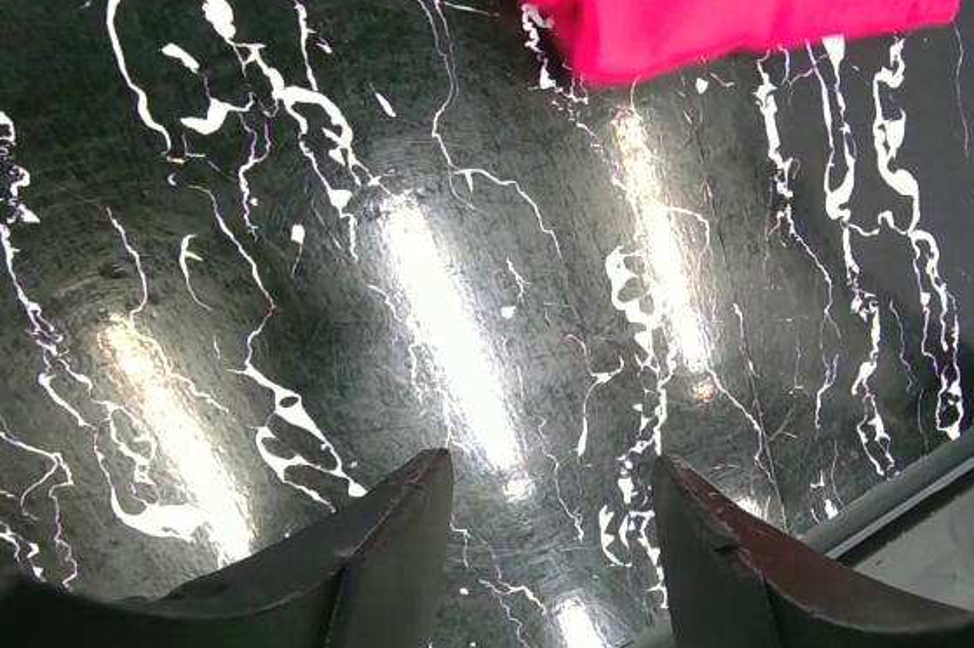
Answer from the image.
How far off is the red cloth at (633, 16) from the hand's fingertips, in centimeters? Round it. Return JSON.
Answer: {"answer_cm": 19}
